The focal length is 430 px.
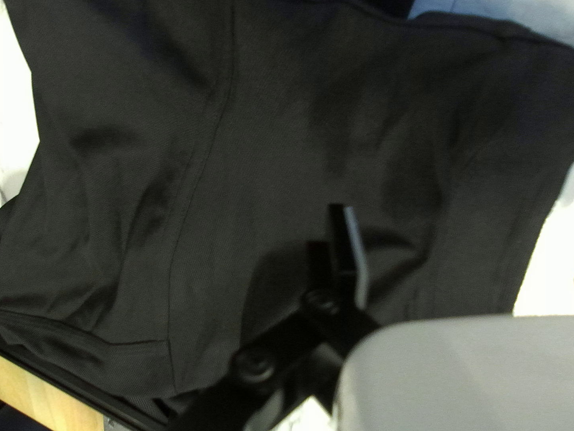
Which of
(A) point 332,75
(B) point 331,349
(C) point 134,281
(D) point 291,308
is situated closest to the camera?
(B) point 331,349

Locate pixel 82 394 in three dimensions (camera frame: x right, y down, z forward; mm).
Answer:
(-175, 153, 365)

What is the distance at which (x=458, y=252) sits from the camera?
17.7cm

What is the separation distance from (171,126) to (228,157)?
0.032 meters

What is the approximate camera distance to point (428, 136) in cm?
16.5

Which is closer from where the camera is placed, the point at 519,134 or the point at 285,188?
the point at 519,134

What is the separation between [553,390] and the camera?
64 mm

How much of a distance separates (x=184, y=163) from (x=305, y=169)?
0.202 ft

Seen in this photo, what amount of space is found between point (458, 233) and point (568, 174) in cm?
4.4

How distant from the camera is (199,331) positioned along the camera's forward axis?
0.772 ft

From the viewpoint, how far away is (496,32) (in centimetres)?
14.6

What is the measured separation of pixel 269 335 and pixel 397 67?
112 mm

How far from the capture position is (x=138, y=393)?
251mm

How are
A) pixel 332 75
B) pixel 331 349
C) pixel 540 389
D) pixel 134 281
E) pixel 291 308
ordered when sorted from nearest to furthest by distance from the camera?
pixel 540 389 < pixel 331 349 < pixel 332 75 < pixel 291 308 < pixel 134 281

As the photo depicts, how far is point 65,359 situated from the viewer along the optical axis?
0.268 meters

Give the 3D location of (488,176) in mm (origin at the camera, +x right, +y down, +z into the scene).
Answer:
(75, -14, 162)

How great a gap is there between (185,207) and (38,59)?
9.9 cm

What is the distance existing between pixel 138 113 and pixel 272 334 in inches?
5.79

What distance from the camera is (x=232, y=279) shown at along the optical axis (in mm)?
223

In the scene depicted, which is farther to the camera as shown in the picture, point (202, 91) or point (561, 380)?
point (202, 91)

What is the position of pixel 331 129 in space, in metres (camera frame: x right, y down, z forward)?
(0.018, -0.035, 0.177)

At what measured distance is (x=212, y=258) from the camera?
0.223 metres
